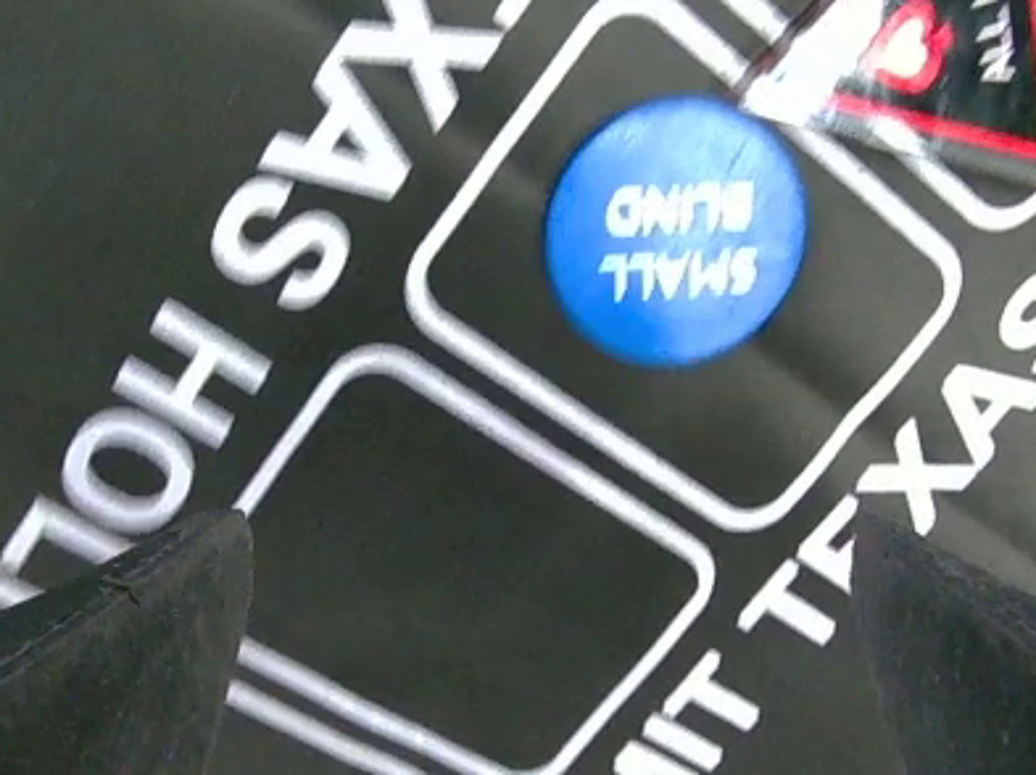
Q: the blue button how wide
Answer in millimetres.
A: 49 mm
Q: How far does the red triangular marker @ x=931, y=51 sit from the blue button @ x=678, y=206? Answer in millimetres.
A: 52 mm
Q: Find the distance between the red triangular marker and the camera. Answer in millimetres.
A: 182 mm
